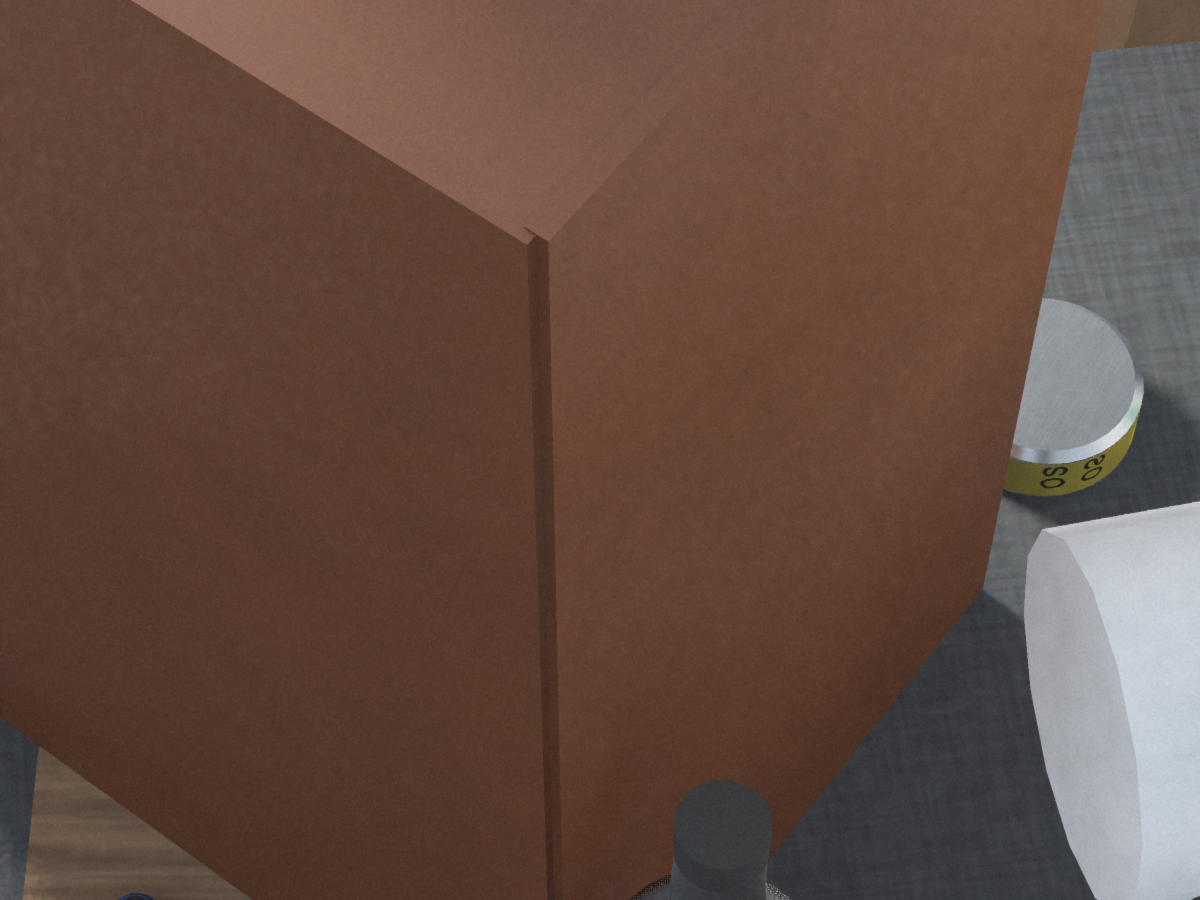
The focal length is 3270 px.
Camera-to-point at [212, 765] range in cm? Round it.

Roughly 121 cm.

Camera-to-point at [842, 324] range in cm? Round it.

Roughly 100 cm.

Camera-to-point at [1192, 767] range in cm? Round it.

Roughly 83 cm.

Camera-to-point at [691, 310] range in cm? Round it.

Roughly 88 cm.

